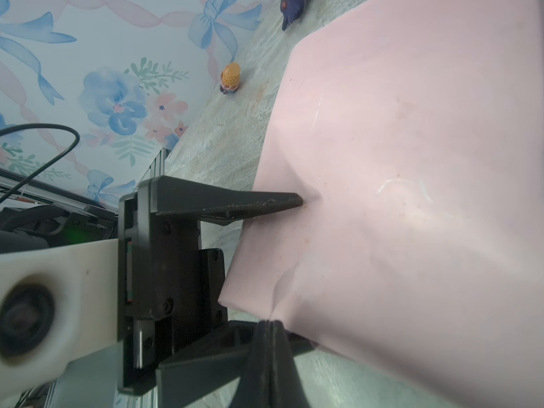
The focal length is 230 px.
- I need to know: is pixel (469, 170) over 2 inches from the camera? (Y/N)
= Y
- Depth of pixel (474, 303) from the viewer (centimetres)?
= 7
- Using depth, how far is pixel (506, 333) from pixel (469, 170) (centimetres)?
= 5
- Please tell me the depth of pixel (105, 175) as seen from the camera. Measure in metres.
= 0.66
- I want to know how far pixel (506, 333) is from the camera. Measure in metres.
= 0.06
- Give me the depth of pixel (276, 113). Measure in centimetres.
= 18
